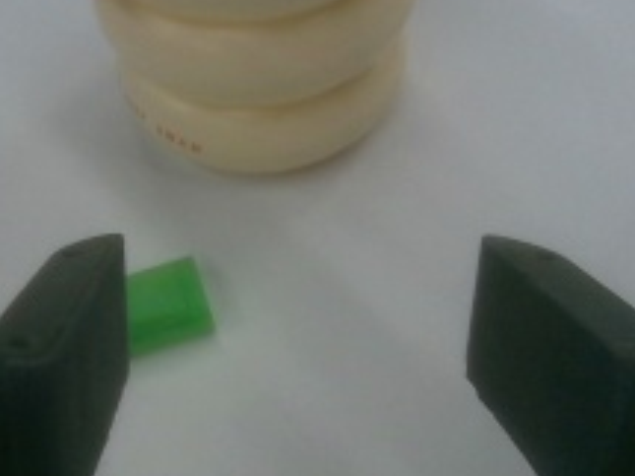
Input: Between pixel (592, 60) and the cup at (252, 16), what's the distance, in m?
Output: The distance of pixel (592, 60) from the cup at (252, 16) is about 0.153 m.
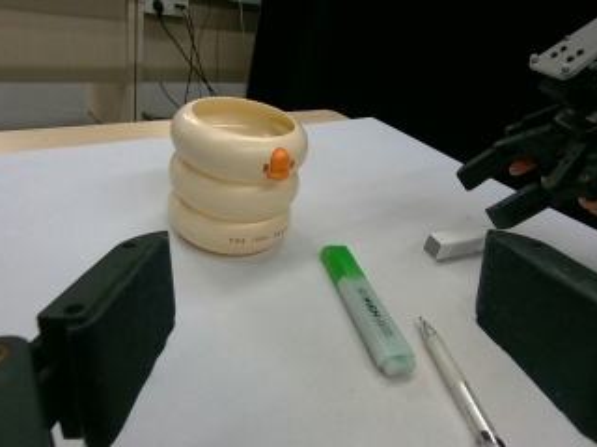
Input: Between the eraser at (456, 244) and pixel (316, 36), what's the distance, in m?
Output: The distance of the eraser at (456, 244) from pixel (316, 36) is about 1.199 m.
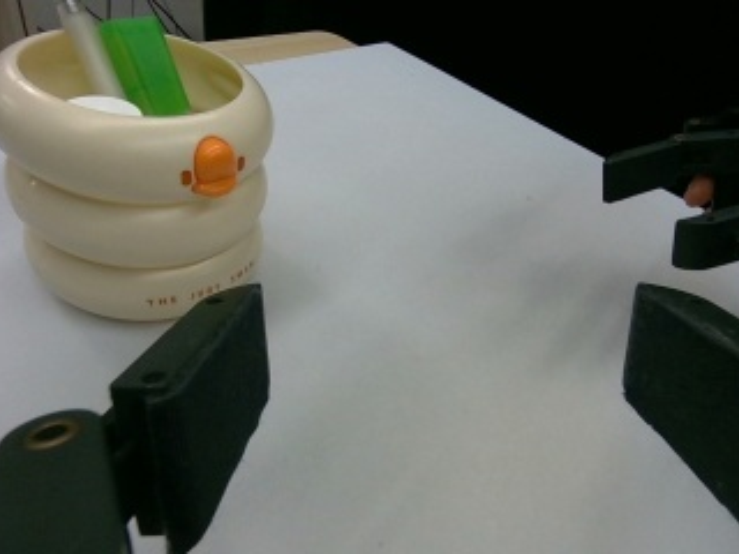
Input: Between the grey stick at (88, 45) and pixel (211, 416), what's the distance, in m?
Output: The distance of the grey stick at (88, 45) from pixel (211, 416) is about 0.202 m.
